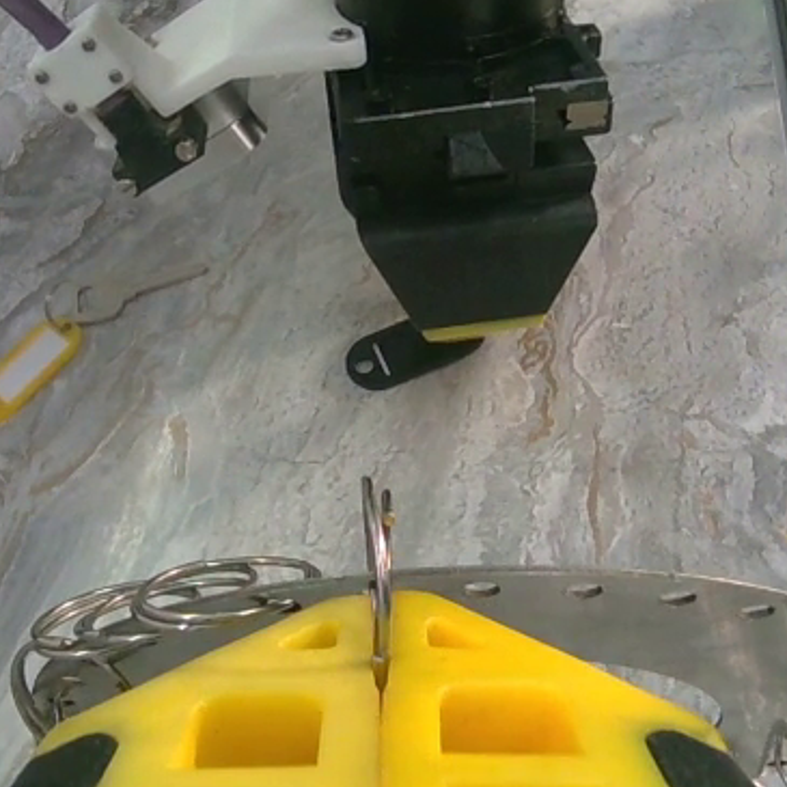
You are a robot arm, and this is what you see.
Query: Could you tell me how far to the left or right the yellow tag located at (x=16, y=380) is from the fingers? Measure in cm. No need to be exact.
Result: Roughly 13 cm left.
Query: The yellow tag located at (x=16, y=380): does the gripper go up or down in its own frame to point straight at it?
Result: Shift down.
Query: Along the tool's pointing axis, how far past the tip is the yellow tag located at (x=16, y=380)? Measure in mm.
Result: 194 mm along the approach axis.
